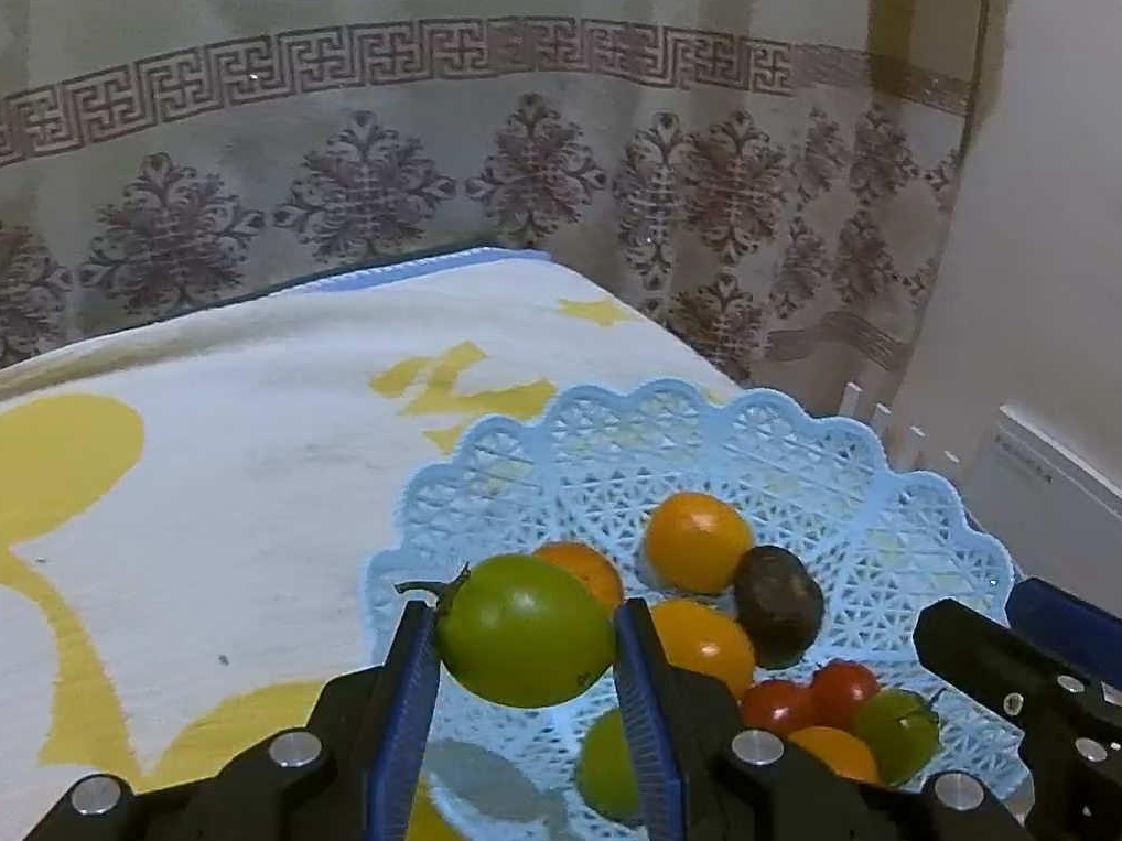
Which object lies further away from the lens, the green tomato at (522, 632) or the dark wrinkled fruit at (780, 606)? dark wrinkled fruit
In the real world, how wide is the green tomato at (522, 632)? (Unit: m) 0.030
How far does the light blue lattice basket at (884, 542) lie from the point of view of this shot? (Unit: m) 0.241
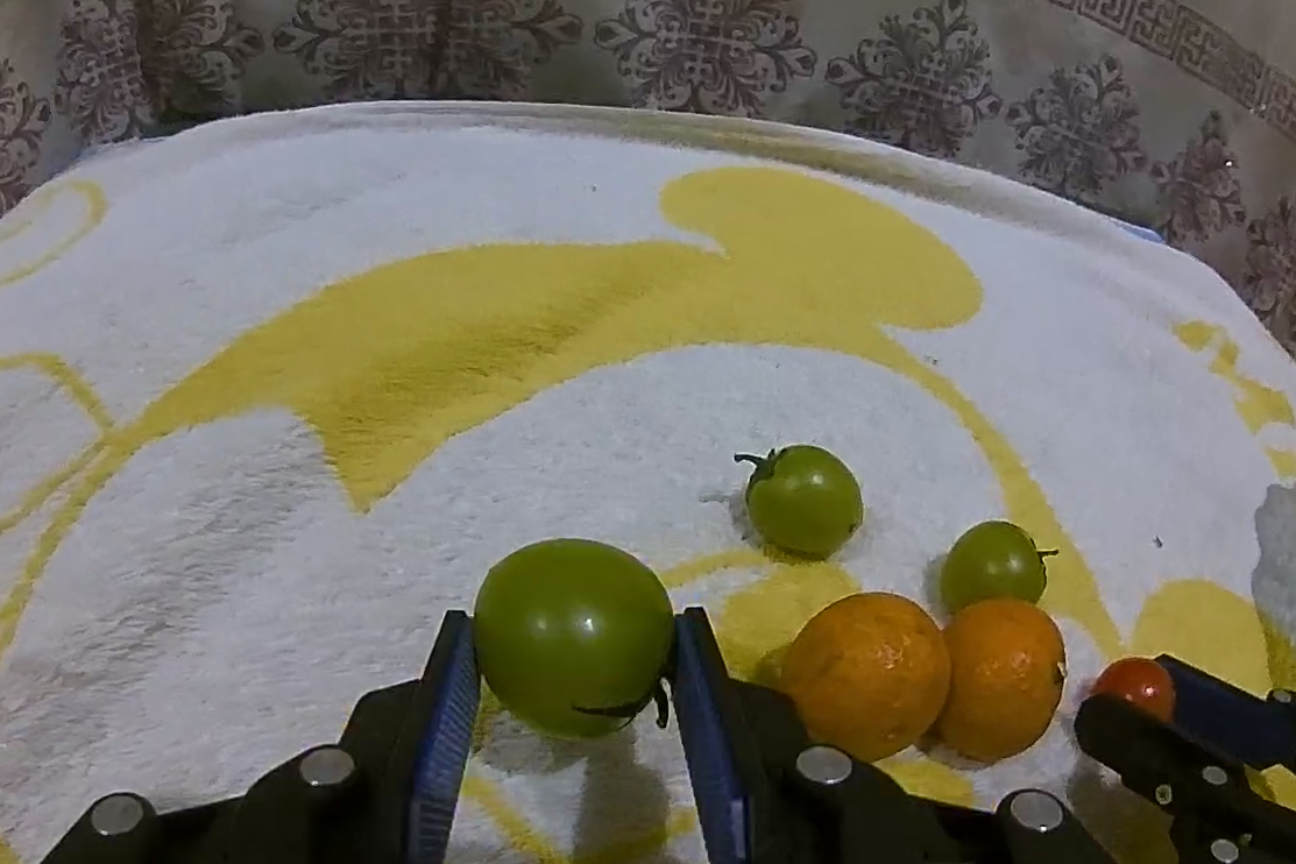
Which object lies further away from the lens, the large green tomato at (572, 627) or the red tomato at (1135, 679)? red tomato
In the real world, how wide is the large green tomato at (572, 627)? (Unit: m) 0.031
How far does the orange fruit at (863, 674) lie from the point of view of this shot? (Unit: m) 0.129
